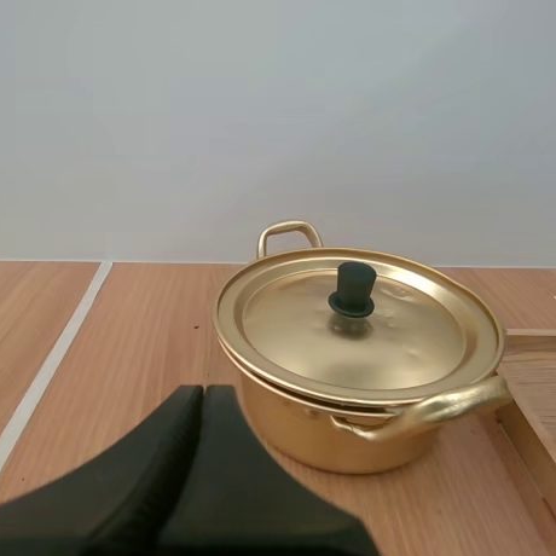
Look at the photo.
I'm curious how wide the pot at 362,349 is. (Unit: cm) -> ~15.7 cm
